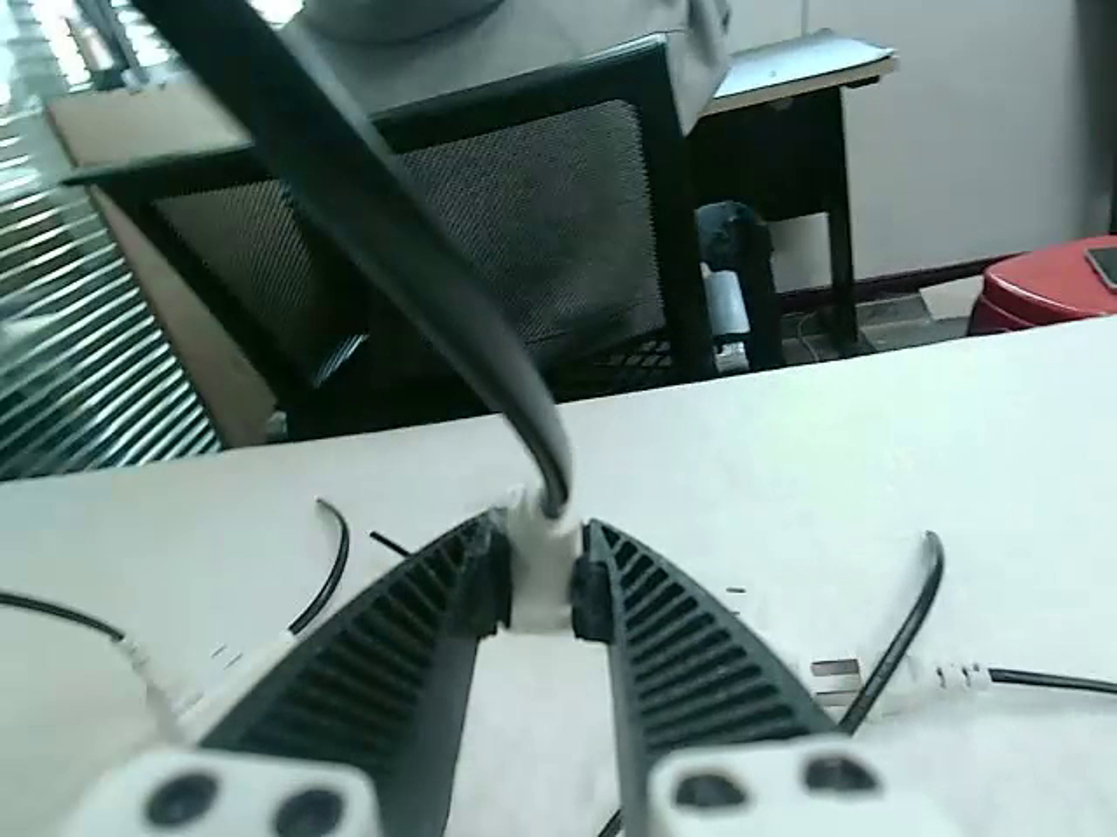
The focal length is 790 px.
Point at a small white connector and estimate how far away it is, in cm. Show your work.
Location: (545, 544)
Endpoints: (512, 560), (575, 560)
Apparent size = 575 - 512 = 63 px
Physical size ≈ 1.0 cm
Distance from the camera = focal length · physical size / apparent size = 790 · 1.0 / 63 = 12.5 cm
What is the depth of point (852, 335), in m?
1.331
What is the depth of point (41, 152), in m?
0.799
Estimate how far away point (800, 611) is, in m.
0.299
